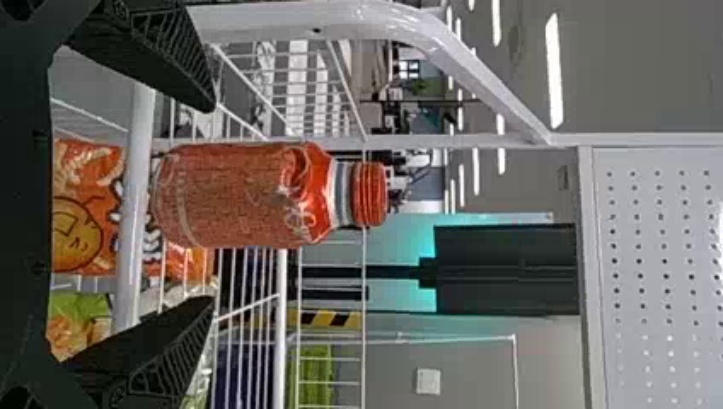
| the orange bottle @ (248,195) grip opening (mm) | 58 |
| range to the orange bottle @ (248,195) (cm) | 19.8 |
